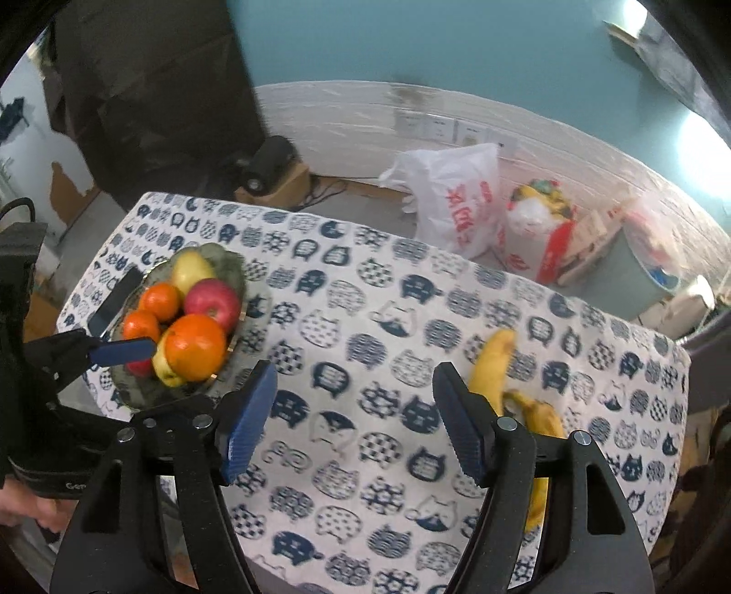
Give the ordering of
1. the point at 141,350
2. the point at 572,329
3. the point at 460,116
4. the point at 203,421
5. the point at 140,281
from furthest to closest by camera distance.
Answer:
the point at 460,116 → the point at 140,281 → the point at 572,329 → the point at 141,350 → the point at 203,421

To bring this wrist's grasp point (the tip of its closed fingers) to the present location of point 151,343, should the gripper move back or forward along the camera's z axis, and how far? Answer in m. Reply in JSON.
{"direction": "forward", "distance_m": 0.050}

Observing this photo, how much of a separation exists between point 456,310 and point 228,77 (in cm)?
92.1

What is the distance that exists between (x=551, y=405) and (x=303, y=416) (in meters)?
0.265

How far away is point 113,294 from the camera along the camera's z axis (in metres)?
0.392

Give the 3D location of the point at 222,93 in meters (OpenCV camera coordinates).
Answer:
(-0.406, -0.627, 0.639)

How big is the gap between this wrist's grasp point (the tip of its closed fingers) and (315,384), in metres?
0.154

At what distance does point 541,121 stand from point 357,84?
0.501 m

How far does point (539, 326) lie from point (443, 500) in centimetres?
21.3

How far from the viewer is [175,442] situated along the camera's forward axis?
0.062m

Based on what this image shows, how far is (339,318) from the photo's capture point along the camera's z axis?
0.984 ft

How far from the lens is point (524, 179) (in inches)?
24.53

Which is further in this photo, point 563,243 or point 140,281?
point 563,243

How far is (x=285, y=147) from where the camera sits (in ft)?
2.873

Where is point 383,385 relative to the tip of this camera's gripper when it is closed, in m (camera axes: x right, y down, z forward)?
(0.029, 0.053, 0.143)

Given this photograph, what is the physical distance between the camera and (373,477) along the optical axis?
228 millimetres

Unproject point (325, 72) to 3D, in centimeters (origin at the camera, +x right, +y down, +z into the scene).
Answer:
(-8.1, -64.2, 62.0)

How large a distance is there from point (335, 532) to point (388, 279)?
27.8cm

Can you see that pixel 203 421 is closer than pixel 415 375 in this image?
Yes

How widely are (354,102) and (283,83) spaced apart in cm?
25.7

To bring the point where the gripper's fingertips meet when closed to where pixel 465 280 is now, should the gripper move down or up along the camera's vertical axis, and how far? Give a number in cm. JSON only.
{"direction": "up", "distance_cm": 5.4}

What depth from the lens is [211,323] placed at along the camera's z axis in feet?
0.805

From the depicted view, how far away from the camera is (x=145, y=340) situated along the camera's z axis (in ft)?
0.571

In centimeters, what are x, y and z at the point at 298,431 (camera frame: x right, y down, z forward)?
(-5.3, 13.1, 24.8)

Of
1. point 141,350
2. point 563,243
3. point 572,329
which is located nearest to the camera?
point 141,350

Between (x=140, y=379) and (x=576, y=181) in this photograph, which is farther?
(x=576, y=181)

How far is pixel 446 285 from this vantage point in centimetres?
31.1
